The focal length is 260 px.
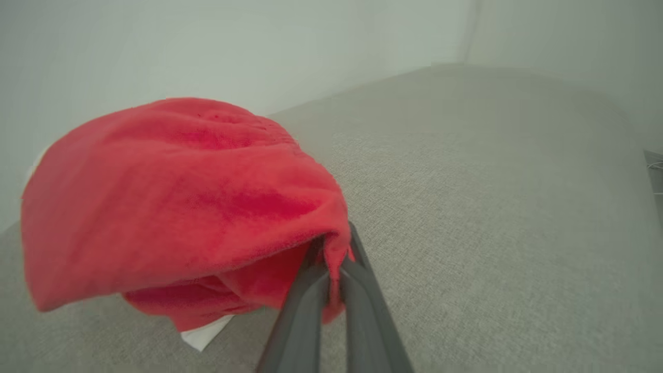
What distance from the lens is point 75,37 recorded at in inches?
12.46

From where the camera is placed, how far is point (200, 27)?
41.7 cm

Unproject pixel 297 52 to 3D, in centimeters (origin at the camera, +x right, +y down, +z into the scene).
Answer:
(-7.5, -33.7, 55.5)

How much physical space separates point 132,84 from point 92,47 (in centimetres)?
6.5

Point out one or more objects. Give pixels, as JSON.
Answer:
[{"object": "seat cushion", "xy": [492, 196]}]

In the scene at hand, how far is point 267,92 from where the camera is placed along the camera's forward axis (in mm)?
556

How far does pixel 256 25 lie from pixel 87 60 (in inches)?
10.94

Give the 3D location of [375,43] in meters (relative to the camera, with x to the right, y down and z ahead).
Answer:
(0.107, -0.393, 0.609)

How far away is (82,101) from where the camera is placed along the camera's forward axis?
1.163 ft

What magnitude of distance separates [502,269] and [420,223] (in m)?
0.056

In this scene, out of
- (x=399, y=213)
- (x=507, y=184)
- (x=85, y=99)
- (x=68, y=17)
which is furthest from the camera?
(x=85, y=99)

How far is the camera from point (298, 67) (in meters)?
0.575

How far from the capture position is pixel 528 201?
0.206m

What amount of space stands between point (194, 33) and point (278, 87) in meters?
0.190

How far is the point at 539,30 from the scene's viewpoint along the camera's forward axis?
58.3 cm

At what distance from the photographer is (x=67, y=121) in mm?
352

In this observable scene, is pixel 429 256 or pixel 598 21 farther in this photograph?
pixel 598 21

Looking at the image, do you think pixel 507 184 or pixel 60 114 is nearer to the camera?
pixel 507 184
